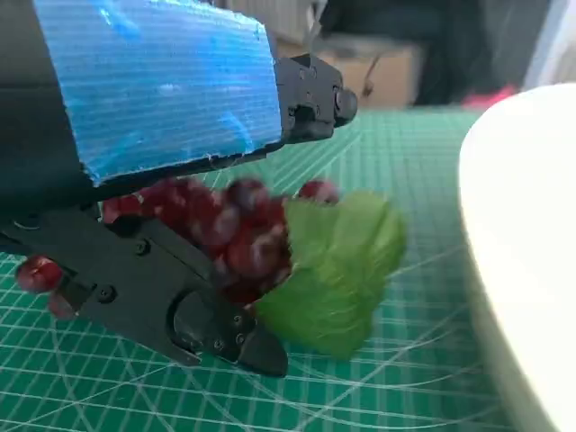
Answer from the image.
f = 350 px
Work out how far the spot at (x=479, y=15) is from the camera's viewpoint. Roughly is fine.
From where the picture was taken, the spot at (x=479, y=15) is about 144 centimeters away.
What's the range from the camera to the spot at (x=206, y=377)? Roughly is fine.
Looking through the camera, the spot at (x=206, y=377) is about 15 centimeters away.
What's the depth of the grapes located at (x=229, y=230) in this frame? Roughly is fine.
The camera sees the grapes located at (x=229, y=230) at a depth of 13 centimeters.
